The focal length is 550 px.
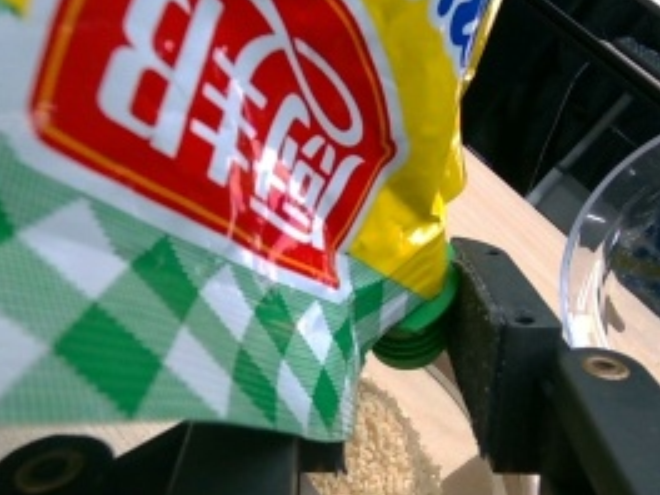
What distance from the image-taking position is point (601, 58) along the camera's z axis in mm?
1145

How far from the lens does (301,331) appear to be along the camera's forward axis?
6.4 cm

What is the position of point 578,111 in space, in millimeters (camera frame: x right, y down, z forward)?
(854, -467, 1823)

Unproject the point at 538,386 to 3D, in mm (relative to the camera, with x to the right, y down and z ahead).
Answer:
(30, 20, 76)

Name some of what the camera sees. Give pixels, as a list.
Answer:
- bowl (398, 473)

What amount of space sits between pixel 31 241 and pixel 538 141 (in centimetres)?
209.8

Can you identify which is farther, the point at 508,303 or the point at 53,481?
the point at 508,303

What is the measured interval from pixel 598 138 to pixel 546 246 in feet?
4.446

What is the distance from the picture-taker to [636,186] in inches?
4.63

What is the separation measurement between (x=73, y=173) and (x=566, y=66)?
2.038m

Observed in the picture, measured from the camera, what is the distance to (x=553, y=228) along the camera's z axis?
51.7 cm

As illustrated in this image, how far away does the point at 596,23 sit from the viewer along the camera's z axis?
1688 mm

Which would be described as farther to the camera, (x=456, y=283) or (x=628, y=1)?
(x=628, y=1)

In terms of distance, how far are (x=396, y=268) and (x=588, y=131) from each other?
70.10 inches

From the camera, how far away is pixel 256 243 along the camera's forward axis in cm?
5.9

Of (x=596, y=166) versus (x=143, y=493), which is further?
(x=596, y=166)

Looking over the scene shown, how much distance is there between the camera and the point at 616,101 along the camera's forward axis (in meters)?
1.571

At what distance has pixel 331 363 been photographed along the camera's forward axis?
0.069 meters
